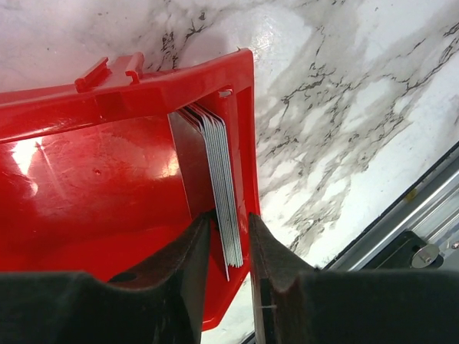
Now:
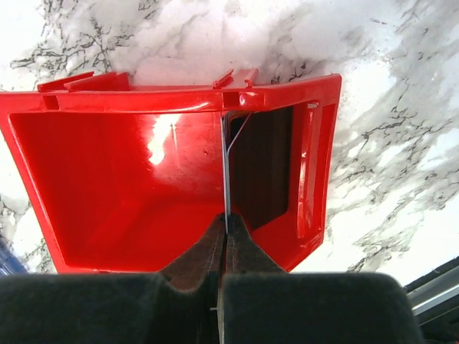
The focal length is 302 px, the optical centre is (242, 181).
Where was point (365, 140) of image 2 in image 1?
[286, 105]
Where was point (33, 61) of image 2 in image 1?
out of view
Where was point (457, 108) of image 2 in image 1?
[372, 60]
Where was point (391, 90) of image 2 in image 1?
[308, 43]
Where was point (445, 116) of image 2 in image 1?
[362, 70]
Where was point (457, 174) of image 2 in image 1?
[376, 132]
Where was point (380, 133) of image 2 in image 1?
[300, 95]
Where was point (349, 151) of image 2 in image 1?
[270, 121]
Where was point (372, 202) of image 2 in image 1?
[300, 175]
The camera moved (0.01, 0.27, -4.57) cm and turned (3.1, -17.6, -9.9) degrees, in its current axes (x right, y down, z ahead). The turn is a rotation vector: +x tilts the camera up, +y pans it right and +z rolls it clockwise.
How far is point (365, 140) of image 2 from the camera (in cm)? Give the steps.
Match in image 1: (286, 105)
Lens distortion: small
With the camera's turn undone = (286, 105) rotated by (-3.1, 17.6, 9.9) degrees = (400, 133)
Disparity in x = 400 - 365 = 35 px
Pixels from centre = 400 - 242 = 158 px
Depth = (focal length * move right - pixels from centre * move ahead) / disparity = (302 * 0.01 - 158 * (-4.57)) / 35 = (3.02 - (-722.06)) / 35 = 725.08 / 35 = 20.7 cm
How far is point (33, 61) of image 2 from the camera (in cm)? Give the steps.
Match in image 1: out of view, so can't triangulate
Estimated depth ≈ 21.6 cm
